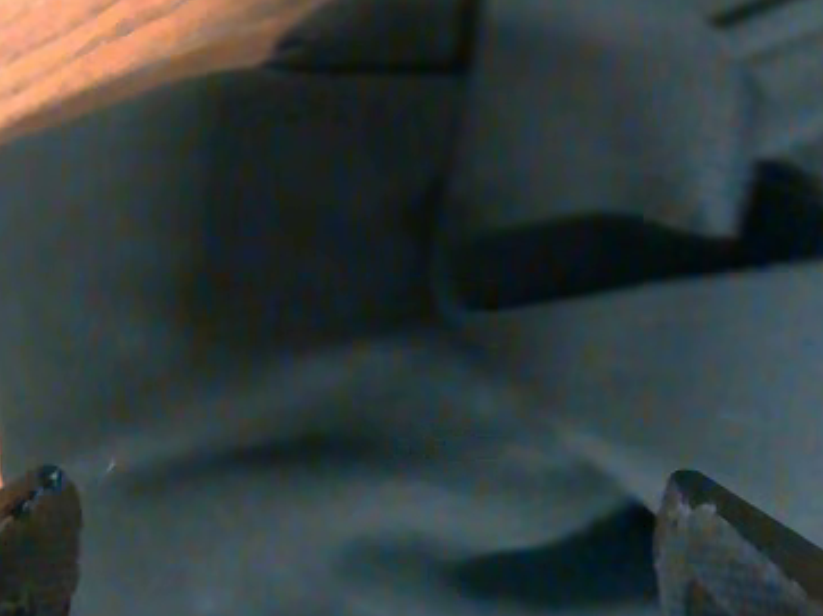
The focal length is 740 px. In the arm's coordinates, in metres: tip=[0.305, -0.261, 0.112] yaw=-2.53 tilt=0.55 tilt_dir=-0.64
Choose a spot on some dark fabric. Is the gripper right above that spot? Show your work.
Dark fabric: pixel (612, 221)
Where the gripper would land: (430, 391)
Gap right in the image ≈ 0.049 m
Gap up in the image ≈ 0.047 m
Image right, in the arm's axes = (cos(yaw), sin(yaw)) = (cos(-2.53), sin(-2.53)) = (-0.819, -0.574)
Image up, in the arm's axes = (-sin(yaw), cos(yaw)) = (0.574, -0.819)
Move = gap right × image right + gap up × image up = 0.049 × (-0.819, -0.574) + 0.047 × (0.574, -0.819) = (-0.013, -0.067) m
Target = tip + move = (0.305, -0.261) + (-0.013, -0.067) = (0.292, -0.328) m
Distance to move = √((-0.013)² + (-0.067)²) = 0.068 m
Lined up (within 0.02 m)? 0.068 ≥ 0.02, so no
